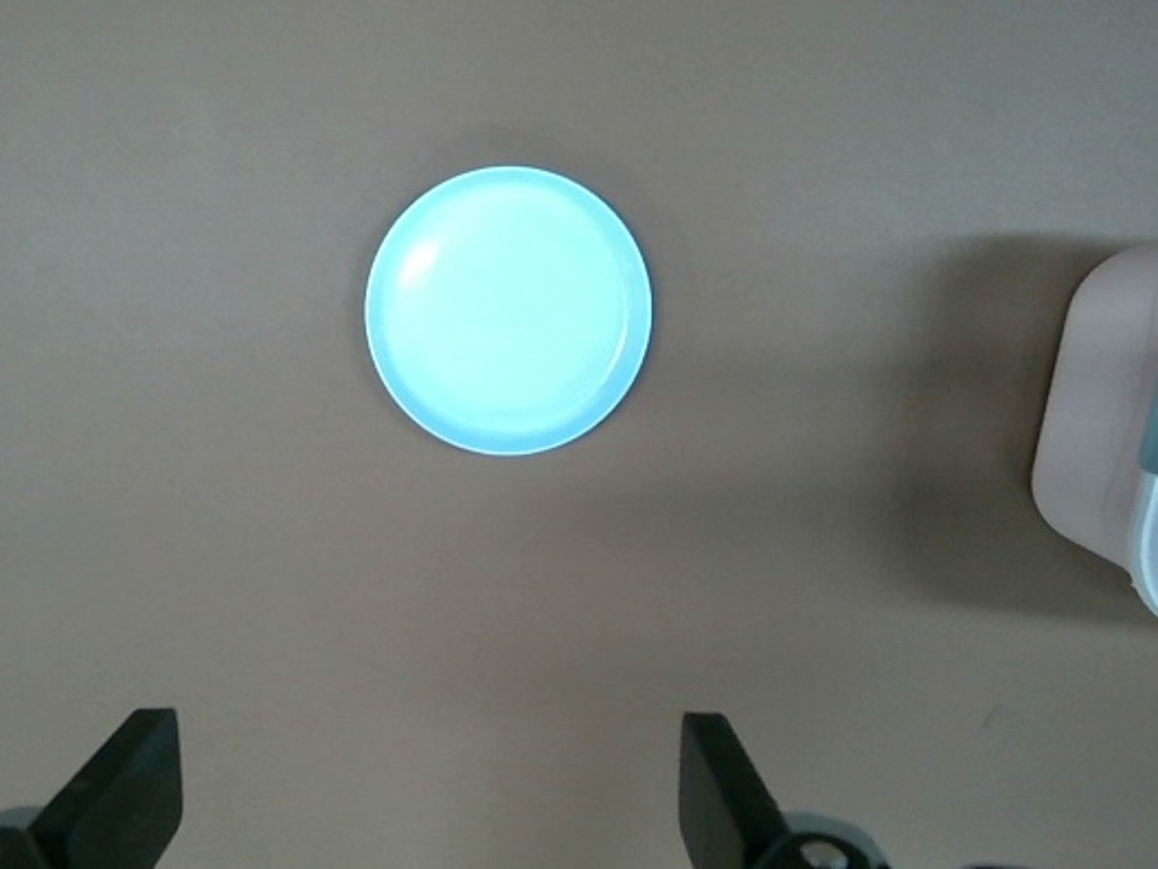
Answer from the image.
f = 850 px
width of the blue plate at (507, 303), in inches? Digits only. 7.3
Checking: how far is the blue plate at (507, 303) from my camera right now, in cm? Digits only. 56.3
